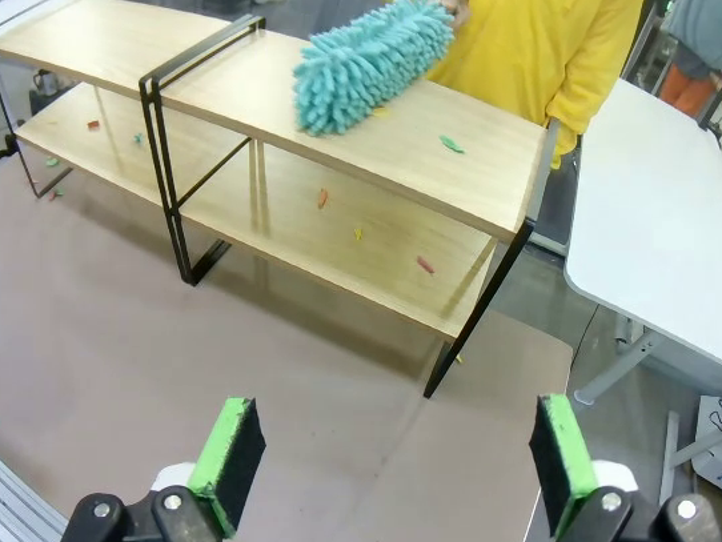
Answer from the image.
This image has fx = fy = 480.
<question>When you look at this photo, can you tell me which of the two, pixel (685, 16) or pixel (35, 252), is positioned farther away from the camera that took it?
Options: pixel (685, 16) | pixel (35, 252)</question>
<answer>pixel (685, 16)</answer>
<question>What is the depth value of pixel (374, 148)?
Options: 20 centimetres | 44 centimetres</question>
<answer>44 centimetres</answer>
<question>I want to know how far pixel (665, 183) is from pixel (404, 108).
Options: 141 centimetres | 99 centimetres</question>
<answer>99 centimetres</answer>
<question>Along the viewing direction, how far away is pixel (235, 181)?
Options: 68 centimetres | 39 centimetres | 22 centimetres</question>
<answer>68 centimetres</answer>
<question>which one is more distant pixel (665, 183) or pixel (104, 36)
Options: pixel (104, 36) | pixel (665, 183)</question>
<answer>pixel (665, 183)</answer>
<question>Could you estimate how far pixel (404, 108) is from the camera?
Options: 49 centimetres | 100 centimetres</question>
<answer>49 centimetres</answer>
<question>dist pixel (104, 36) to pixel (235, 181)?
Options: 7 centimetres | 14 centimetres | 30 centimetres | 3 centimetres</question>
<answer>30 centimetres</answer>
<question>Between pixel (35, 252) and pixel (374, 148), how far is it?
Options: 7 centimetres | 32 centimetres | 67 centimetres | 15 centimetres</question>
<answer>67 centimetres</answer>
